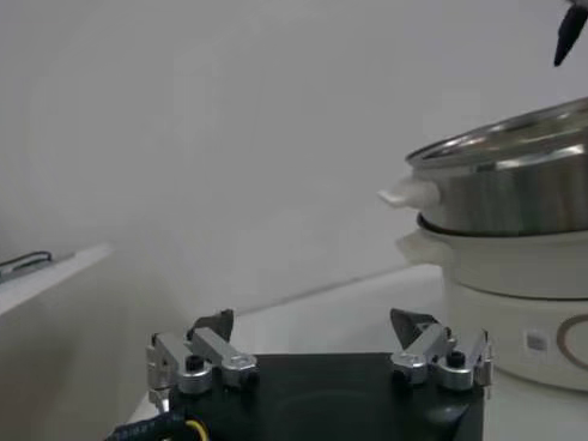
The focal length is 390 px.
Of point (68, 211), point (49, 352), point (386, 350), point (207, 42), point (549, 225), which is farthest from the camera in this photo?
point (49, 352)

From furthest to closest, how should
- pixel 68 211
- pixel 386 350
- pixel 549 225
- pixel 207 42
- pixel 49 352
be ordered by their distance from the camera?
pixel 49 352, pixel 68 211, pixel 207 42, pixel 386 350, pixel 549 225

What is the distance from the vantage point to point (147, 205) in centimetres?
72.6

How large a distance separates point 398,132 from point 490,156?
0.409 meters

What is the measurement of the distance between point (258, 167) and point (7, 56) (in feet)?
1.580

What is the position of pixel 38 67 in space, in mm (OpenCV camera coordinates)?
(-451, -270, 690)

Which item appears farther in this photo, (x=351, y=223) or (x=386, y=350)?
(x=351, y=223)

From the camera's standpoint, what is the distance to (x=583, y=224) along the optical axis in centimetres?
27.6

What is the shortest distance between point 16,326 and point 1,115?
40.6cm

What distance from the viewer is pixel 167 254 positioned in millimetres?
742

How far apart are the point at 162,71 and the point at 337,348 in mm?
543

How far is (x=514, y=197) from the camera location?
0.300 meters

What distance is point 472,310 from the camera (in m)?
0.378

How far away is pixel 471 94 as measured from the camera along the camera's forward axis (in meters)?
0.683

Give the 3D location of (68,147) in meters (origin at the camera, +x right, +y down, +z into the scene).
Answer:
(-0.410, -0.132, 0.712)

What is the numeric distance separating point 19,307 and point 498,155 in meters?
0.863

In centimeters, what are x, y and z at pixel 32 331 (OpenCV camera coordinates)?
(-52.0, 22.0, 77.2)

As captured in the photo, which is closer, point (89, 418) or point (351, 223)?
point (351, 223)

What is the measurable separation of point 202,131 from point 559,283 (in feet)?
1.911

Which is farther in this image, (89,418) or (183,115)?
(89,418)

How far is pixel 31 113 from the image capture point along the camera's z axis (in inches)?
27.65

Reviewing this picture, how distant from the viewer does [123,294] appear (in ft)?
2.483

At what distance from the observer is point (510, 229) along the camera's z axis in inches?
12.22
